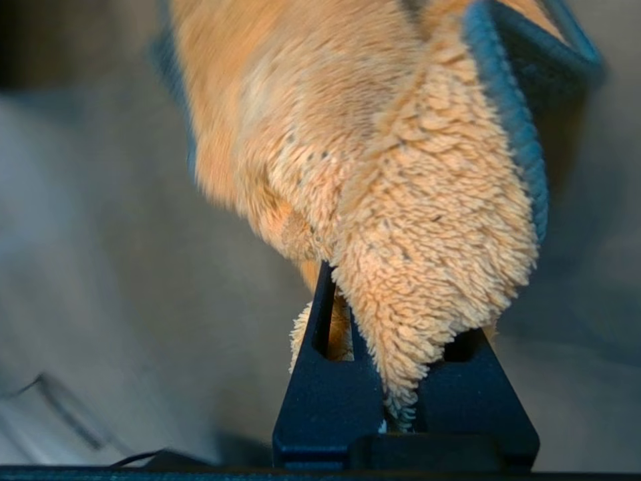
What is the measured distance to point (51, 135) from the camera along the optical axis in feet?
0.959

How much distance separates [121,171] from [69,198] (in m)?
0.093

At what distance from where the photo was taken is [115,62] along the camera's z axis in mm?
215

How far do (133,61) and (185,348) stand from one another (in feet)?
0.775

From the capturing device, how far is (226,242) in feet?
0.816

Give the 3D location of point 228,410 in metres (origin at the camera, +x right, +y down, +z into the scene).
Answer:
(-0.082, 0.152, 0.384)

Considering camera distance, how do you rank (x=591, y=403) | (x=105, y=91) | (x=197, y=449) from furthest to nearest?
(x=197, y=449), (x=105, y=91), (x=591, y=403)

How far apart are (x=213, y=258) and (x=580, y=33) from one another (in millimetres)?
218

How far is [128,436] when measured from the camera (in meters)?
0.663

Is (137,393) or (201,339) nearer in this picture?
(201,339)

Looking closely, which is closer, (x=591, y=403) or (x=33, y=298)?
(x=591, y=403)

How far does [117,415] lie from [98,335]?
0.222 meters

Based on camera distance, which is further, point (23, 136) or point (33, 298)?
point (33, 298)

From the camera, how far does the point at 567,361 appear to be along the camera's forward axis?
0.165 metres

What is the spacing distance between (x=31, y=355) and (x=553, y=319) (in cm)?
85.6

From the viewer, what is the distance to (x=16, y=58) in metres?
0.263

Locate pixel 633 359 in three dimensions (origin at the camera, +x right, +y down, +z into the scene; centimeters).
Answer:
(11.5, 4.4, 14.8)

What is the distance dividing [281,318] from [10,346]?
0.795m

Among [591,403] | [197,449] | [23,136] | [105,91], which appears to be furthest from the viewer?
[197,449]

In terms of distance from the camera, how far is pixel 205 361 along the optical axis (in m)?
0.356

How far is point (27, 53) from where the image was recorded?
25.3 centimetres

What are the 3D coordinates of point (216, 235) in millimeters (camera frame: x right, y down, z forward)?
(-60, -3, 251)

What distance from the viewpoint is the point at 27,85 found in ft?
0.896
